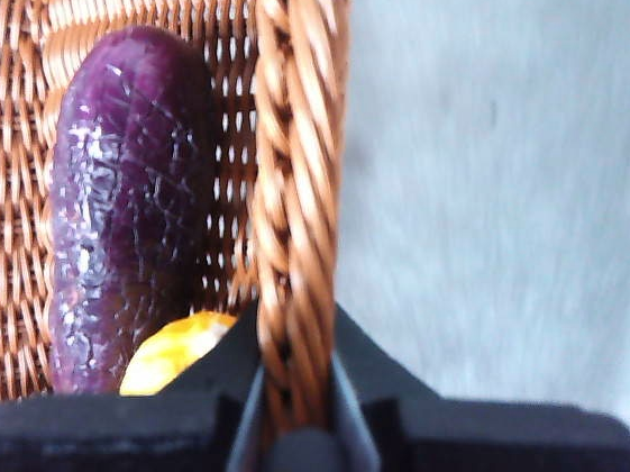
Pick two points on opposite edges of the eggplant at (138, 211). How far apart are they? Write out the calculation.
True span ≈ 4.9 cm
Opposite edges: (50, 205), (207, 217)
Span in pixels = sqrt((207 - 50)^2 + (217 - 205)^2) = 157 px
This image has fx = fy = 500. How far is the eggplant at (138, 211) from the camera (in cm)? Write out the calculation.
Distance = focal length * true span / span in pixels = 500 * 4.9 / 157 = 15.6 cm
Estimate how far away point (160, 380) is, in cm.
13.8
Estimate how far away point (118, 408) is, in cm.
5.6
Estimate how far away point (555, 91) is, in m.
0.235
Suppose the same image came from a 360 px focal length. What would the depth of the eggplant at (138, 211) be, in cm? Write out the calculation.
Distance = focal length * true span / span in pixels = 360 * 4.9 / 157 = 11.2 cm
